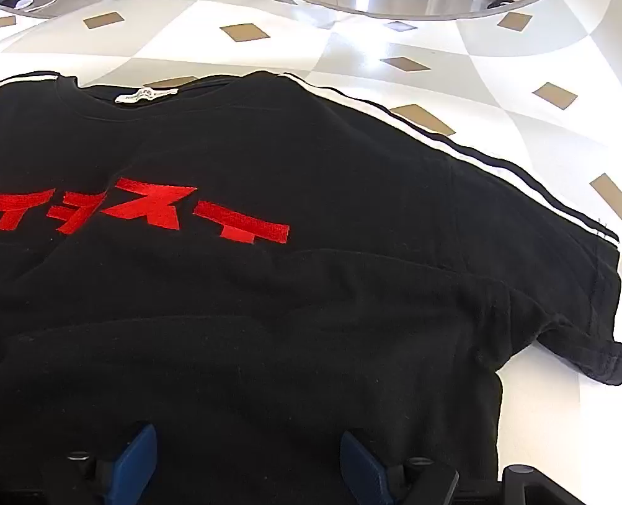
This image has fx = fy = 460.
(1) What's the camera depth reading for the black T-shirt at (216, 295)? In cm, please. Just the number.
Solution: 19.2
(2) How much farther from the viewer is the point at (124, 126) than the point at (212, 204)? In cm, please. Just the number.
Solution: 4.0
(3) Estimate how far from the lens the point at (22, 217) is. In cm, please. Just the number.
Solution: 21.1
(4) Estimate how far from the lens the point at (394, 244) is. In cm, please. Just the number.
Solution: 22.5
(5) From this vantage point, how far off is the point at (605, 208)? In cm, please. Just the number.
Solution: 30.0
